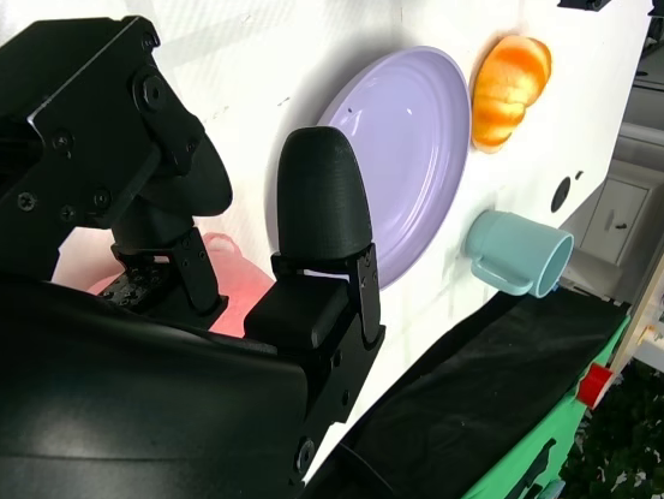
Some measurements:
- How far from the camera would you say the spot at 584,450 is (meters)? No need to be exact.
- 4.06 m
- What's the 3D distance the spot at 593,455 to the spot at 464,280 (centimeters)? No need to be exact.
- 437 cm
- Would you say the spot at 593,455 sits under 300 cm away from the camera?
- no
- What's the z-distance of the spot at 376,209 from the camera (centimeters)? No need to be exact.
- 40 cm
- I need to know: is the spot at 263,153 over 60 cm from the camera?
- no
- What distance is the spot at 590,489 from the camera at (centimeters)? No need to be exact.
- 388 cm
